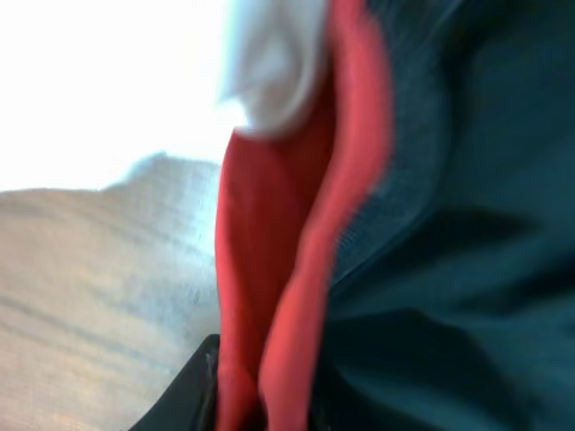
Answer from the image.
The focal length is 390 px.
Need depth of the point at (89, 91) from the camera. About 6 inches.
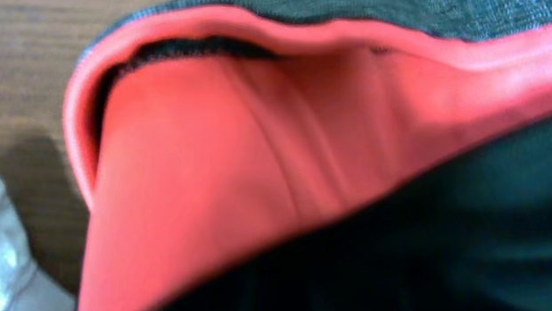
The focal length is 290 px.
Need depth of the point at (409, 116) from the camera. About 5 inches.
